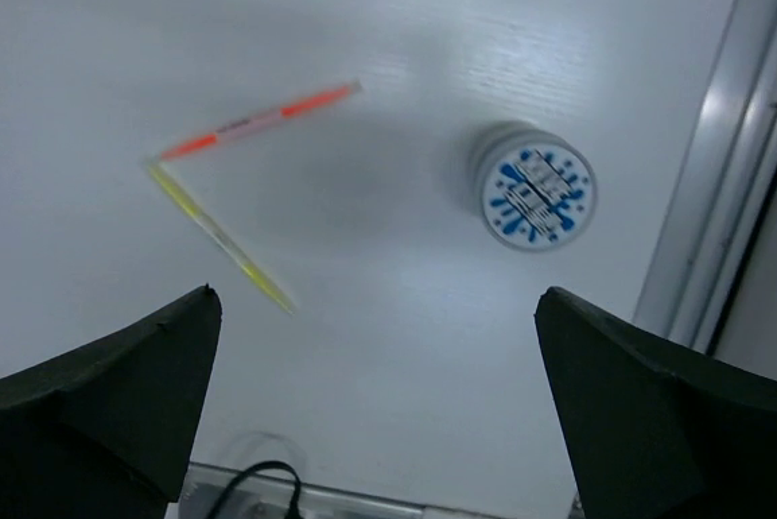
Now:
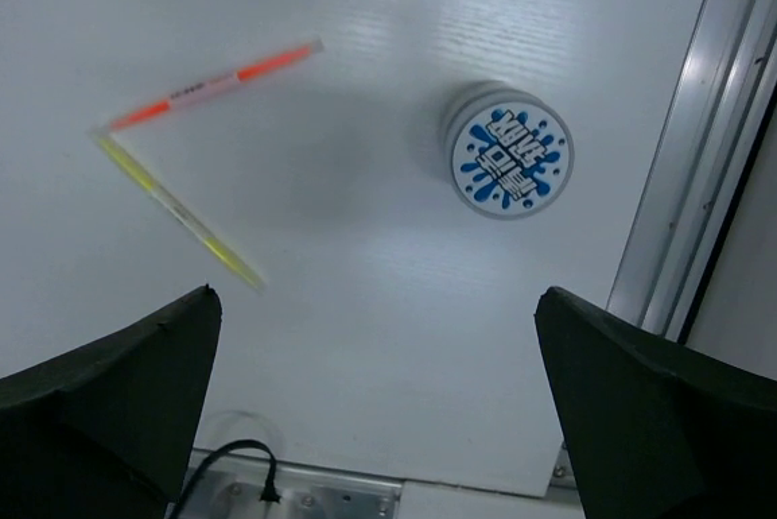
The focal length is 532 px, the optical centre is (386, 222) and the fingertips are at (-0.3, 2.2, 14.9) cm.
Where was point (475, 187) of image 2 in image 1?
[503, 222]
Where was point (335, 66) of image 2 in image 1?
[371, 105]
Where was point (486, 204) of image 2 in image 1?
[514, 237]
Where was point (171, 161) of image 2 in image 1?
[215, 190]
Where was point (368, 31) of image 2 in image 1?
[401, 73]
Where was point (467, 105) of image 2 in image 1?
[497, 145]
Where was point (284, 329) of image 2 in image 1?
[313, 353]
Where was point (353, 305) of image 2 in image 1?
[379, 330]
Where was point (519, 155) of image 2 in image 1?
[545, 192]
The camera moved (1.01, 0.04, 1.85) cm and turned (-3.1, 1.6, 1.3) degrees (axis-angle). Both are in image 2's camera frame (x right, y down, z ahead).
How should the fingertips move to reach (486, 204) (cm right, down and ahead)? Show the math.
In image 1: (514, 237)
Lens distortion: small, but there's too little parallax to triangulate reliably
Depth ≈ 27.3 cm
Right of the camera = (x − centre x) × depth ÷ focal length = (486 − 386) × 27.3 ÷ 532 = 5.1 cm
Down from the camera = (y − centre y) × depth ÷ focal length = (204 − 222) × 27.3 ÷ 532 = -0.9 cm
From the fingertips = (right, down, depth) − fingertips = (5.1, -0.9, 27.3) − (-0.3, 2.2, 14.9) = (5.4, -3.1, 12.4) cm
Between the fingers? no
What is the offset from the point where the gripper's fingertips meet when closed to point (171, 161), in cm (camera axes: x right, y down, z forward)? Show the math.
In image 1: (215, 190)
Lens distortion: small
Corrected for the turn = (215, 190) rotated by (3.1, -1.6, -1.3) degrees = (197, 165)
Parallax in x = 197 − 171 = 26 px
Pixels from centre = 197 − 386 = -189 px
Depth = (focal length × move right − pixels from centre × move ahead) ÷ parallax = (532 × 1.01 − (-189) × 1.85) ÷ 26 = (537.32 − (-349.65)) ÷ 26 = 886.97 ÷ 26 = 34.1 cm
Right of the camera = (x − centre x) × depth ÷ focal length = (171 − 386) × 34.1 ÷ 532 = -13.8 cm
Down from the camera = (y − centre y) × depth ÷ focal length = (161 − 222) × 34.1 ÷ 532 = -3.9 cm
From the fingertips = (right, down, depth) − fingertips = (-13.8, -3.9, 34.1) − (-0.3, 2.2, 14.9) = (-13.5, -6.1, 19.2) cm
Between the fingers? no
